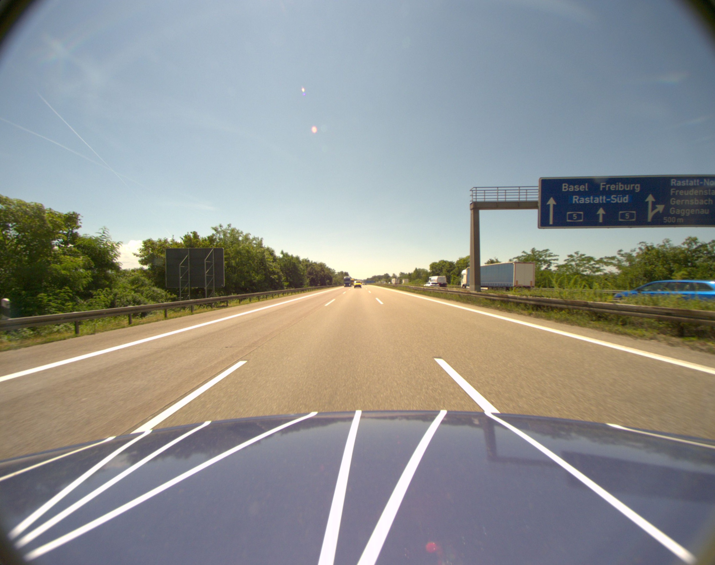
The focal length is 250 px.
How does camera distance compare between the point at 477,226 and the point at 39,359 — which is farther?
the point at 477,226

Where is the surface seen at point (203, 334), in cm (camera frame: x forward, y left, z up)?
(851, 527, -168)

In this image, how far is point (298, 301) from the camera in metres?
22.4

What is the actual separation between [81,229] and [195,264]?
6173 mm

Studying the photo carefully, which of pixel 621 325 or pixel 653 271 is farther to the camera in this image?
pixel 653 271

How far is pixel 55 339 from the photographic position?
9.04 m

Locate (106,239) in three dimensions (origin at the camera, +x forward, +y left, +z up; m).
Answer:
(15.30, 15.40, 2.82)

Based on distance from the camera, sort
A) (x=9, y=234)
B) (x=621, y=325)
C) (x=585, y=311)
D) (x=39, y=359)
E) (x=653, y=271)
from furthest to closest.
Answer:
(x=653, y=271) → (x=9, y=234) → (x=585, y=311) → (x=621, y=325) → (x=39, y=359)

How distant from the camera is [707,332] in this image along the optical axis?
16.8 ft

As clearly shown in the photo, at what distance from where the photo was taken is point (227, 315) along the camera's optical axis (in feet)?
45.3

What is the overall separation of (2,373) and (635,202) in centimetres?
2973

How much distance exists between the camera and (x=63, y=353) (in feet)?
21.6

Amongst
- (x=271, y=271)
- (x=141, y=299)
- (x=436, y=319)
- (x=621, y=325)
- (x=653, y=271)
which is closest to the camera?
(x=621, y=325)

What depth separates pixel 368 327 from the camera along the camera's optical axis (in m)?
9.00

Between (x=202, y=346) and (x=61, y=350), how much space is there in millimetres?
3923

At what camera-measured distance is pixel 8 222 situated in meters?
10.5

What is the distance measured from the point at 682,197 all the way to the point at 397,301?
20.5 metres

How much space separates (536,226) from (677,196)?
931 cm

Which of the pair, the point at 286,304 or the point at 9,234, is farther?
the point at 286,304

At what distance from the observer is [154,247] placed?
2162 centimetres

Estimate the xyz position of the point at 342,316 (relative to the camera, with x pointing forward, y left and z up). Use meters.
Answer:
(12.11, 0.79, -1.49)

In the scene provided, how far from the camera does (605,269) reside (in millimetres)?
34931

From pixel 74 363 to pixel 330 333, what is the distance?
6051 mm
